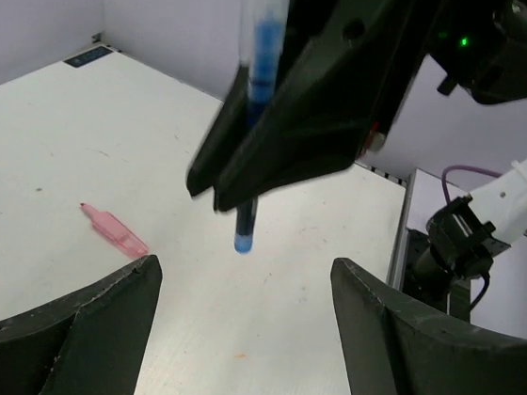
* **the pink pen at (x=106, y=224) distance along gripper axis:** 8.5 inches
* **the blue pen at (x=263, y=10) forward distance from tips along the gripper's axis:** 1.6 inches
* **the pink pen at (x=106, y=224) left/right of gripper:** left
